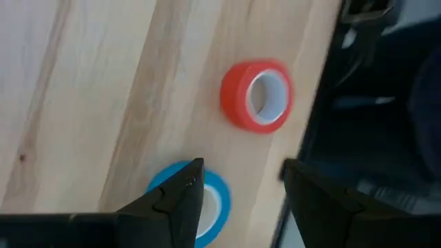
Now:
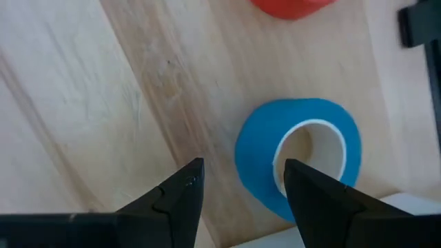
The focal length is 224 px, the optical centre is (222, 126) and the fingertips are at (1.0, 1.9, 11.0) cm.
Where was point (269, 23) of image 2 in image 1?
[221, 119]
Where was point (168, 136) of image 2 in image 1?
[121, 138]
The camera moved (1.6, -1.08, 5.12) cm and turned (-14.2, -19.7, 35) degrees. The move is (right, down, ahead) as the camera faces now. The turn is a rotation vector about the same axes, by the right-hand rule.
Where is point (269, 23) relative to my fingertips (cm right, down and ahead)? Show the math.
In image 1: (221, 119)
Lens distortion: small
Corrected for the turn = (221, 119) rotated by (14.2, 19.7, -35) degrees = (276, 40)
Disparity in y = 40 - 23 = 17 px
Pixels from centre = 40 - 126 = -86 px
Depth = (focal length * move down - pixels from centre * move ahead) / disparity = (224 * (-1.08) - (-86) * 5.12) / 17 = (-241.92 - (-440.32)) / 17 = 198.4 / 17 = 11.7 cm
Right of the camera = (x - centre x) * depth / focal length = (269 - 222) * 11.7 / 224 = 2.5 cm
Down from the camera = (y - centre y) * depth / focal length = (23 - 126) * 11.7 / 224 = -5.4 cm
Offset = (right, down, depth) - fingertips = (2.5, -5.4, 11.7) - (1.0, 1.9, 11.0) = (1.5, -7.3, 0.7) cm
If I closed now, would that point be between the fingertips? no
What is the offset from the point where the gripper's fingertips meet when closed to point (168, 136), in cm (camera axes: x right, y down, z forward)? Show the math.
In image 1: (121, 138)
Lens distortion: small
Corrected for the turn = (121, 138) rotated by (14.2, 19.7, -35) degrees = (207, 116)
Disparity in x = 207 - 168 = 39 px
Pixels from centre = 207 - 222 = -15 px
Depth = (focal length * move right - pixels from centre * move ahead) / disparity = (224 * 1.6 - (-15) * 5.12) / 39 = (358.4 - (-76.8)) / 39 = 435.2 / 39 = 11.2 cm
Right of the camera = (x - centre x) * depth / focal length = (168 - 222) * 11.2 / 224 = -2.7 cm
Down from the camera = (y - centre y) * depth / focal length = (136 - 126) * 11.2 / 224 = 0.5 cm
Offset = (right, down, depth) - fingertips = (-2.7, 0.5, 11.2) - (1.0, 1.9, 11.0) = (-3.7, -1.4, 0.2) cm
If I closed now, would that point be between the fingertips? maybe
